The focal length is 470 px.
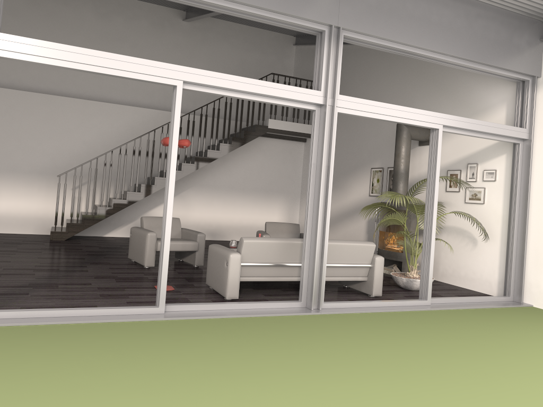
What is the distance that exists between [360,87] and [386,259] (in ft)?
13.1

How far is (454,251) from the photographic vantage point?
752 centimetres

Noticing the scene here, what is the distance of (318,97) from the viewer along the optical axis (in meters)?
5.03

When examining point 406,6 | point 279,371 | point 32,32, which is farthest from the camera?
point 32,32

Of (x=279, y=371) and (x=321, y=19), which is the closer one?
(x=279, y=371)

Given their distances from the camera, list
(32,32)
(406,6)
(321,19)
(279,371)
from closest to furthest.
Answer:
(279,371), (321,19), (406,6), (32,32)

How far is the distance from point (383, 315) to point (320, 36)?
3.12 meters

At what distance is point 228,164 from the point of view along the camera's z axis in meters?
11.7

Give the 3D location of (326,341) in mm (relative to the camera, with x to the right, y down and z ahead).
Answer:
(467, 1326, 3998)

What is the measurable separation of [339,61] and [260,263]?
2.42 meters

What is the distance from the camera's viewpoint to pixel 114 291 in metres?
5.25

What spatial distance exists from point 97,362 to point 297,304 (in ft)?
7.84

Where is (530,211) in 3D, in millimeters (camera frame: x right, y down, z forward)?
(3498, 357, 6345)

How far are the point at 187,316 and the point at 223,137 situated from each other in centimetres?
667

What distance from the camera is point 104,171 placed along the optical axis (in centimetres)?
960

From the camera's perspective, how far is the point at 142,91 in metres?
11.8

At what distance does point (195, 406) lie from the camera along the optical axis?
8.53 ft

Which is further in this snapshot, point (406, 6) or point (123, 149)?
point (123, 149)

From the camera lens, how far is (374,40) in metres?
5.31

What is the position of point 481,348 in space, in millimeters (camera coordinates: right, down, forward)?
(1834, 1432, 4110)

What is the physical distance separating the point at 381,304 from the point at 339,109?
7.47 feet

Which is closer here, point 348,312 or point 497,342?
point 497,342

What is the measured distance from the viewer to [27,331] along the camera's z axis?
3.66 metres
